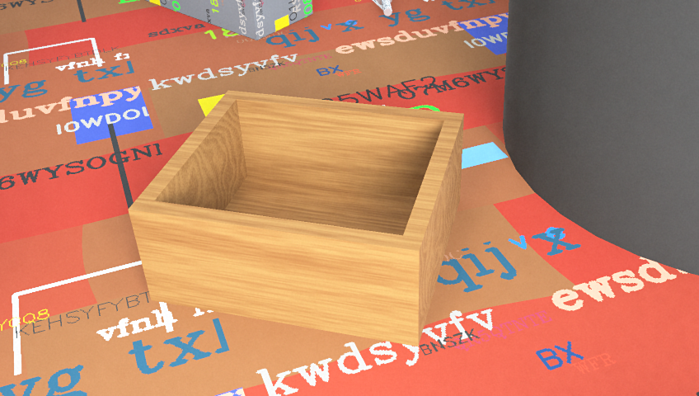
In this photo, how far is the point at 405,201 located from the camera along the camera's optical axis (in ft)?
1.003

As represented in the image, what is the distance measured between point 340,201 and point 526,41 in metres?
0.092

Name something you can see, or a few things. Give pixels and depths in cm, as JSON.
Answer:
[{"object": "tray", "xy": [311, 184], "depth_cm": 31.8}]

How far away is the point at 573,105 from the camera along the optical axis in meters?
0.272

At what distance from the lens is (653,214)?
0.873ft

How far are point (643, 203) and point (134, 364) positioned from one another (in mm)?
174

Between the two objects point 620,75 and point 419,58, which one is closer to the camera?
point 620,75

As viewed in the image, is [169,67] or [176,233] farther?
[169,67]

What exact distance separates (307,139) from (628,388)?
0.478 feet

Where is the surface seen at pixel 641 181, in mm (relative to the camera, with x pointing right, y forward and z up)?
(97, 263, 5)

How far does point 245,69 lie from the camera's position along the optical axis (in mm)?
411

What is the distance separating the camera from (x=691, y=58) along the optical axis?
0.231 m

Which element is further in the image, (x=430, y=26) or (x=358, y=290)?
(x=430, y=26)

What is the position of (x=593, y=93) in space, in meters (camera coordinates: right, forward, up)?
(0.081, 0.262, 0.034)

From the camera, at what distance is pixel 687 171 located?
0.821 ft

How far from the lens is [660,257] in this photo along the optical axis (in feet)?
0.897

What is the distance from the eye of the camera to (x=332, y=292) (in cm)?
24.4

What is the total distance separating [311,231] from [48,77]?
0.796 feet
